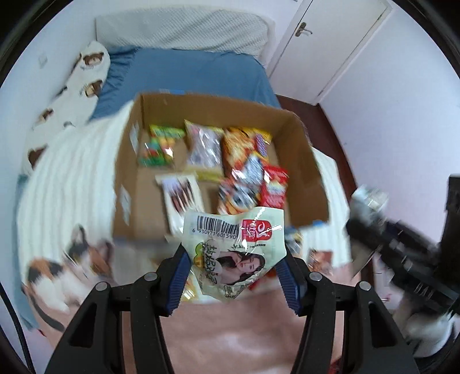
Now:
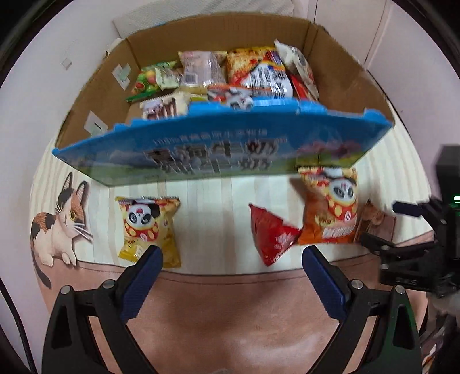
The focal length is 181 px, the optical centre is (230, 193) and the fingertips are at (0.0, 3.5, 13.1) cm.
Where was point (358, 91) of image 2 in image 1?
[314, 194]
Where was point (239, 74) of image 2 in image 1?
[236, 164]
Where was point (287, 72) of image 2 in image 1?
[269, 167]
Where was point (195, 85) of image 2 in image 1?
[201, 167]
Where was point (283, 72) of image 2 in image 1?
[267, 166]
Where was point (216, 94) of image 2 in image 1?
[226, 189]
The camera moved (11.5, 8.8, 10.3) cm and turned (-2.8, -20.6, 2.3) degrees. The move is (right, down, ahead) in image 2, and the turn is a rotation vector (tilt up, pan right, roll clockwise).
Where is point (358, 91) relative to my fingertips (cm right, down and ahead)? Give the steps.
In image 1: (314, 194)
Lens distortion: too large to triangulate
Depth by eye: about 14.6 cm
Right of the camera: about 15.1 cm
Down from the camera: about -12.1 cm
From the fingertips = (right, down, depth) - fingertips = (15.1, -12.1, 14.6) - (0.0, 3.5, 13.1) = (15.1, -15.6, 1.5) cm
Would closing now pinch that exact spot? no
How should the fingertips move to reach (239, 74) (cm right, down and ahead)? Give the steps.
In image 1: (236, 164)
Lens distortion: too large to triangulate
Depth by eye: about 20.4 cm
Right of the camera: about 1.3 cm
Down from the camera: about -16.0 cm
From the fingertips = (right, down, depth) - fingertips = (1.3, -16.0, 20.4) - (0.0, 3.5, 13.1) = (1.3, -19.5, 7.3) cm
Would closing now pinch that exact spot? no
